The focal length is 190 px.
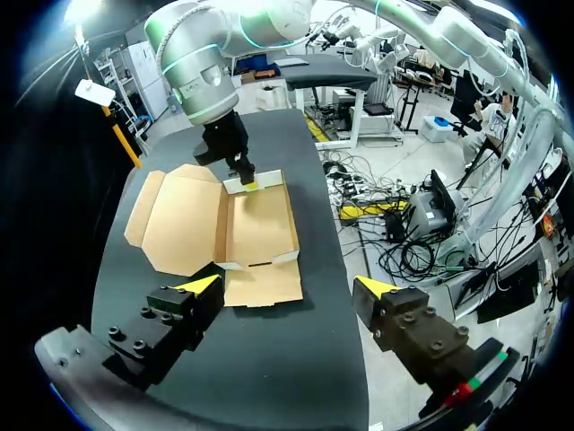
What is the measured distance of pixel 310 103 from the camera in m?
2.179

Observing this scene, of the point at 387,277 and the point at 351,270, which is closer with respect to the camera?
the point at 387,277

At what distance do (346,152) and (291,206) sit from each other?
1477 millimetres

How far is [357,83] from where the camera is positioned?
109.2cm

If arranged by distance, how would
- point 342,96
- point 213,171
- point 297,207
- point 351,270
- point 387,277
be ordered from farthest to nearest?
point 342,96
point 351,270
point 387,277
point 213,171
point 297,207

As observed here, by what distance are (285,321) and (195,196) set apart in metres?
0.297

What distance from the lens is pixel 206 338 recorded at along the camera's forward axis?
0.257 m

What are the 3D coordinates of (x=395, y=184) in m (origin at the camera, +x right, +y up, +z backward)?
(0.877, 0.215, -1.363)

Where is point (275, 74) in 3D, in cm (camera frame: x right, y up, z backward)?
(-28.3, 301.0, -341.5)

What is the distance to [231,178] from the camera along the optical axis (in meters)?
0.475

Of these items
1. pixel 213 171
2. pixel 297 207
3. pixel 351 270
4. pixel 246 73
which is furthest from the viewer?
pixel 246 73

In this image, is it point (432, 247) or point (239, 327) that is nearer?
point (239, 327)

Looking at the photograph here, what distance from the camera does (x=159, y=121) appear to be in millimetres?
2924

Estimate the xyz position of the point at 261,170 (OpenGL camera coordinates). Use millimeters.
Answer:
(-71, 106, -484)

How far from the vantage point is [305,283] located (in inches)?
12.24

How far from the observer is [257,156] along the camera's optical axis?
51.9 cm

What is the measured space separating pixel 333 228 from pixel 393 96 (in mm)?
1990

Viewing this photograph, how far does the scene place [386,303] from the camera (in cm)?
6.6

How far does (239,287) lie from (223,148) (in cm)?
25.2

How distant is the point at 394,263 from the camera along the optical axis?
36.43 inches

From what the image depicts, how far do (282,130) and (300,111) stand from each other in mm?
158

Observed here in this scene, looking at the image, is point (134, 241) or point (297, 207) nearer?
point (134, 241)

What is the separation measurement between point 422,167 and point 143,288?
2.165 m
